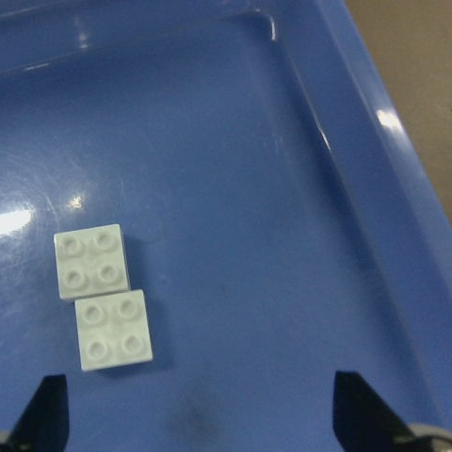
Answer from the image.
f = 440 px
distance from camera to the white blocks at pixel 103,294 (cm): 20.1
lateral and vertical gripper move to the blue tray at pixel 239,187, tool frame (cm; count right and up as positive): [2.7, 7.2]
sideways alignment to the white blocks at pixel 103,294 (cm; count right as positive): -4.1
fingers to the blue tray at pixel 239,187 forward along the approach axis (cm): 8.0
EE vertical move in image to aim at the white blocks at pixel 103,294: up
